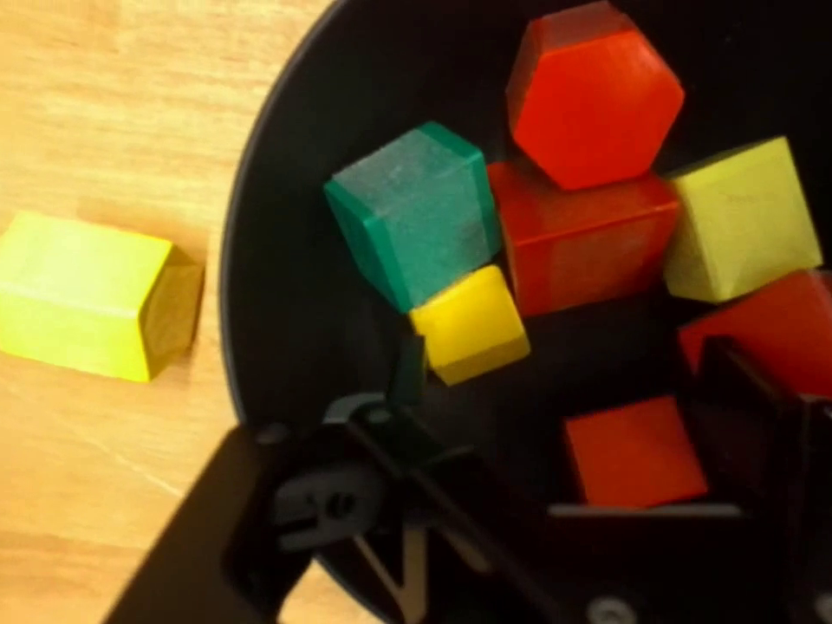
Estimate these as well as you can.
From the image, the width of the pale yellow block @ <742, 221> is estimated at 3cm.
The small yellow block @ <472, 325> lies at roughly 17cm from the camera.
